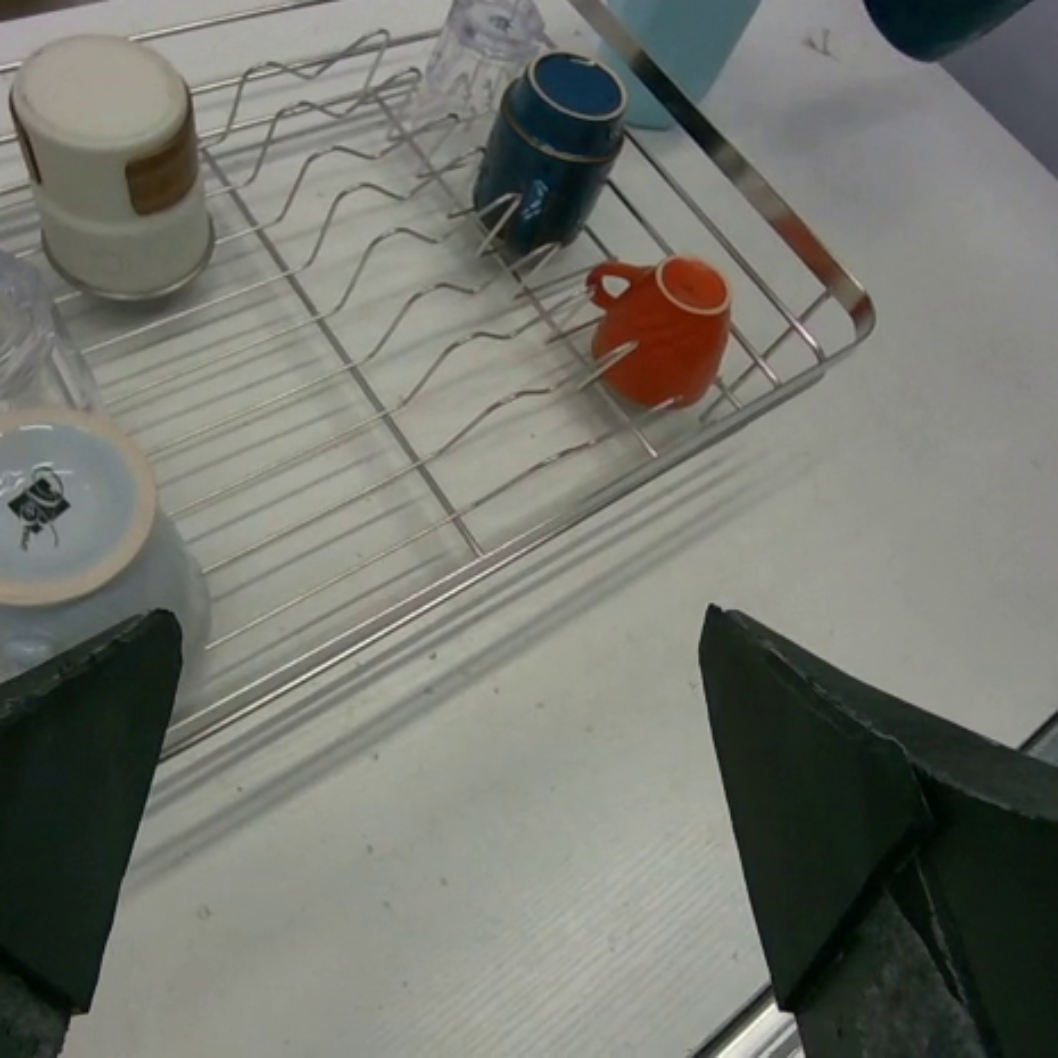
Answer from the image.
Q1. After applying np.flipud to the image, which would appear higher, the navy mug at (554, 142) or the orange cup?
A1. the orange cup

Q2. If you crop this photo from the top edge downward, is the orange cup the last of the two to be cut away, compared with the light blue mug at (685, 12)?
A2. yes

